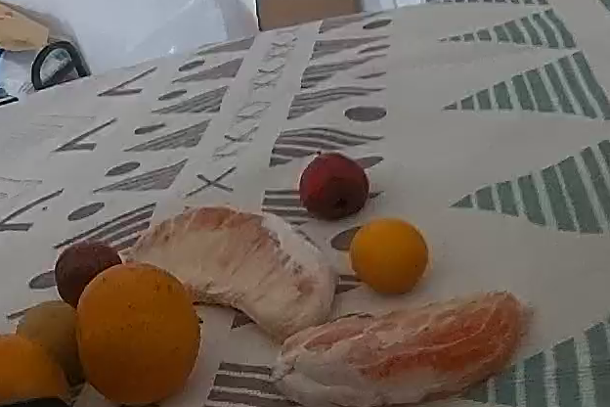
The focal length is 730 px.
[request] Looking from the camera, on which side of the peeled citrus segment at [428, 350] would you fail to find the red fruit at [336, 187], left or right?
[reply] right
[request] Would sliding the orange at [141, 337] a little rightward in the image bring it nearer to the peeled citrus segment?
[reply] yes
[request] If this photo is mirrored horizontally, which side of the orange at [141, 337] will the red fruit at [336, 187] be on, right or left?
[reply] left
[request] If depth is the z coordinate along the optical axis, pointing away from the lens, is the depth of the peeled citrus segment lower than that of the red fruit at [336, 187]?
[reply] yes
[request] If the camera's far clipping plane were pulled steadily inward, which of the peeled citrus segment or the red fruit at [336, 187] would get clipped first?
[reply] the red fruit
